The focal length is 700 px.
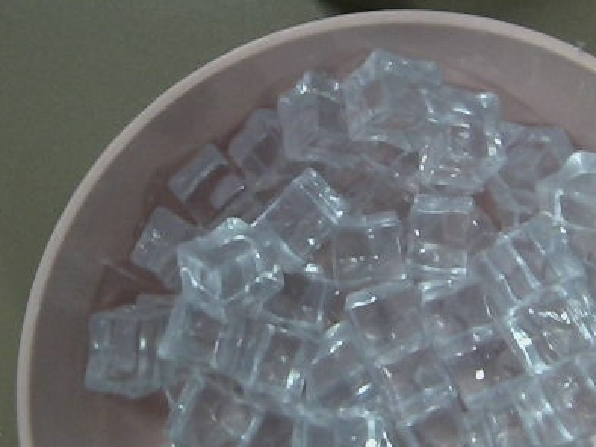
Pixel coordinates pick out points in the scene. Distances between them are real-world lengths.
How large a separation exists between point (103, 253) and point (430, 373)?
108 mm

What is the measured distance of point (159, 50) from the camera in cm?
27.7

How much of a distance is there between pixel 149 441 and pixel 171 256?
59 millimetres

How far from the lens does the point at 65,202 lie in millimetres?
284

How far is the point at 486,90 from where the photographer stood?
0.204 meters

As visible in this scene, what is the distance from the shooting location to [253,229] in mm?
216

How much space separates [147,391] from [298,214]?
7.2 cm

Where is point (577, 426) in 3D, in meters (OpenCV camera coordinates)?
(0.083, 0.060, 0.216)

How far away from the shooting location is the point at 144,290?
0.750 ft

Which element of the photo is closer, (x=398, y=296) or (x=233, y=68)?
(x=233, y=68)

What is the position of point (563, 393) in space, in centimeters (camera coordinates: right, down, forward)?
(8.0, 5.1, 21.7)

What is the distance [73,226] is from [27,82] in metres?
0.123

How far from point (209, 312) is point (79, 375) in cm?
4.2

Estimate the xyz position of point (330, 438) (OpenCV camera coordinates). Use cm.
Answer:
(1.0, 6.7, 22.7)

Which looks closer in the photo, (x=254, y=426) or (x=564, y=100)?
(x=564, y=100)

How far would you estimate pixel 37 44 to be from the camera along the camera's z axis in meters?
0.280

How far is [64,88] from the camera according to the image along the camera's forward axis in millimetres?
280

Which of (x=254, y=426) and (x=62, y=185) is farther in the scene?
(x=62, y=185)

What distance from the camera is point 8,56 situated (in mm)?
280

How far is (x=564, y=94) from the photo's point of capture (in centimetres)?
19.2

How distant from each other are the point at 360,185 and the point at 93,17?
0.452ft

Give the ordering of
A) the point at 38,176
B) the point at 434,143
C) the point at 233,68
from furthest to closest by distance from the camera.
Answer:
the point at 38,176 > the point at 434,143 > the point at 233,68

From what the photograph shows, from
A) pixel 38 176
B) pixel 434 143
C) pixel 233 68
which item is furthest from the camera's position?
pixel 38 176
